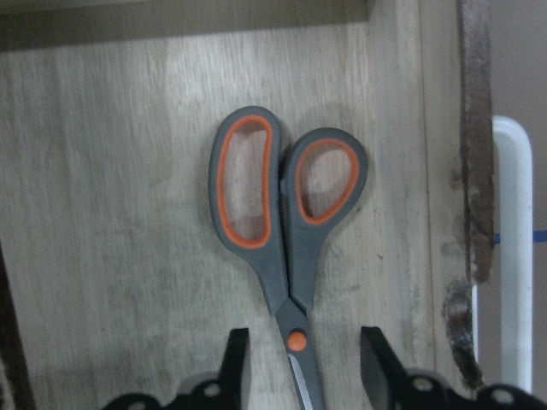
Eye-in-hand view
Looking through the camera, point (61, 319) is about 0.20 metres away.
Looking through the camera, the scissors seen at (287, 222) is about 0.20 metres away.
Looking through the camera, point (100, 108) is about 0.19 metres away.
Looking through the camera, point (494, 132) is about 0.17 metres away.
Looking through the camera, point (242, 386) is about 0.13 metres away.
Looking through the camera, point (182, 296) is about 0.21 metres away.
